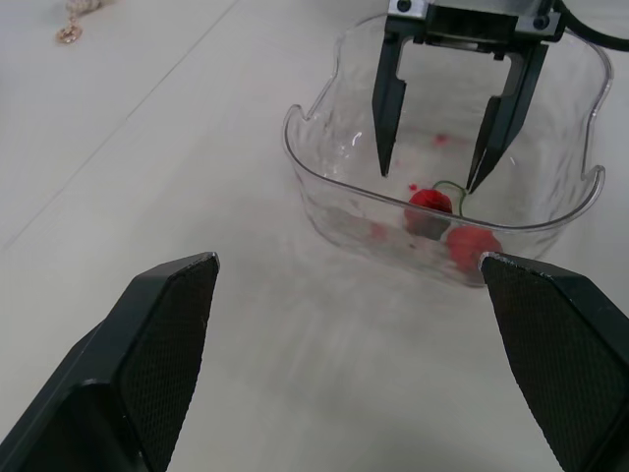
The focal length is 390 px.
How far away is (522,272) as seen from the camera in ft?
0.27

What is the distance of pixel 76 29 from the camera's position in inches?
16.65

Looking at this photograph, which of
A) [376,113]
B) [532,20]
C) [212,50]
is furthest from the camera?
[212,50]

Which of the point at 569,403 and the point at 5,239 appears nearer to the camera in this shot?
the point at 569,403

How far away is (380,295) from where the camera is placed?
0.729 feet

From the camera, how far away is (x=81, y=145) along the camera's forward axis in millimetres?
321

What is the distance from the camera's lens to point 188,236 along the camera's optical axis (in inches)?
10.11

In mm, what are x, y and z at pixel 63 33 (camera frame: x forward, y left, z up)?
(422, 279, 223)

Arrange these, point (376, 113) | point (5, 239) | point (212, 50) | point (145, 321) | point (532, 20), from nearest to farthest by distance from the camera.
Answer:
point (145, 321), point (532, 20), point (376, 113), point (5, 239), point (212, 50)

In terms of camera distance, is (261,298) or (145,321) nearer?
(145,321)

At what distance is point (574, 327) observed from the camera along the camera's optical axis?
0.214 ft

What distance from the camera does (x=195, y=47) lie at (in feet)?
1.25

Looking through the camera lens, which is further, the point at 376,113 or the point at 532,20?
the point at 376,113

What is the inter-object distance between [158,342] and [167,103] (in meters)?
0.32

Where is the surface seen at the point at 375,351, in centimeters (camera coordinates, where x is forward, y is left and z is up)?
(20.6, -3.2, -6.2)

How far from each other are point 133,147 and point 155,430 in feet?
0.97

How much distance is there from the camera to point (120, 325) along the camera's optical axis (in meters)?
0.06

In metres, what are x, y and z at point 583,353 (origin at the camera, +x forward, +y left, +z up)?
(0.063, -0.044, -0.019)

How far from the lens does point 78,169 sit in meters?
0.30

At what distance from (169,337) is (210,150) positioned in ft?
0.83

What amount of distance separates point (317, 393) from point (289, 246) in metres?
0.09

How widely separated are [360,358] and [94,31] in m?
0.45
